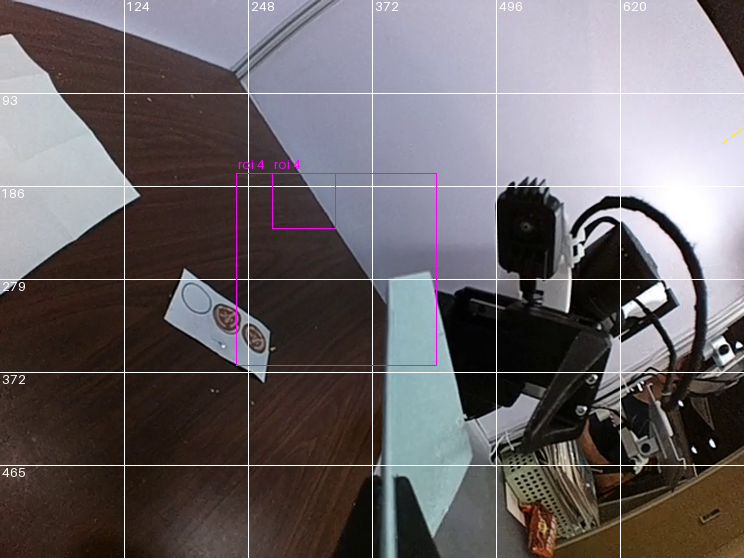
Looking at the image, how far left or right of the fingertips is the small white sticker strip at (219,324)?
Lining my fingers up with the small white sticker strip at (219,324) takes a sideways move of 15.3 cm left.
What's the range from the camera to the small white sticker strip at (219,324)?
The camera is separated from the small white sticker strip at (219,324) by 33.8 cm.
